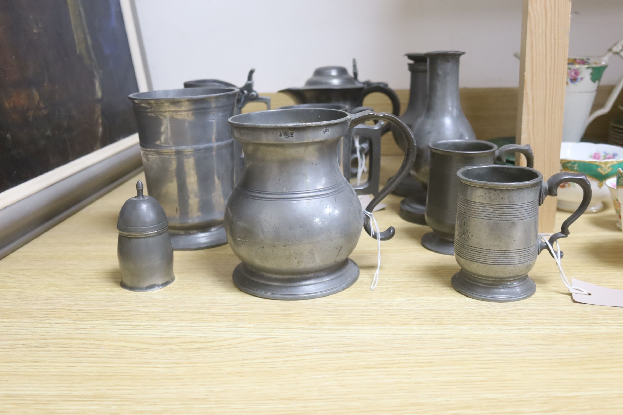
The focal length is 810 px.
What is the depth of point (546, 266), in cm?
70.5
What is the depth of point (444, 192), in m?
0.724
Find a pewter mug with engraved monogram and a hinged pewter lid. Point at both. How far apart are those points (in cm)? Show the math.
Pewter mug with engraved monogram: at (299, 203), depth ≈ 64.9 cm
Hinged pewter lid: at (333, 78), depth ≈ 93.6 cm
Gap in the image plane ≈ 15.0 cm
Depth gap = 93.6 - 64.9 = 28.7 cm
Distance = √(gap in the image plane² + depth gap²) = √(15.0² + 28.7²) = 32.4 cm
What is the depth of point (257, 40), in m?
1.074
